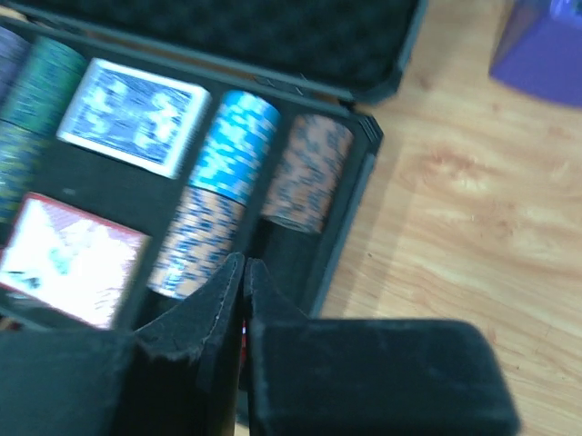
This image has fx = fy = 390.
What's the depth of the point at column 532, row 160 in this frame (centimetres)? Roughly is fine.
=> About 30 centimetres
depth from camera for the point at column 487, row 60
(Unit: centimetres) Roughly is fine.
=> About 32 centimetres
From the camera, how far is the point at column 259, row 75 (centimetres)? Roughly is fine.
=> About 27 centimetres
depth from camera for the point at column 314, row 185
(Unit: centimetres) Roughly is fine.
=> About 24 centimetres
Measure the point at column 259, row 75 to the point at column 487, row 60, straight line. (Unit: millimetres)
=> About 183 millimetres
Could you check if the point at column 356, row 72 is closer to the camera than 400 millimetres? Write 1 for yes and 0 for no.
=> 1
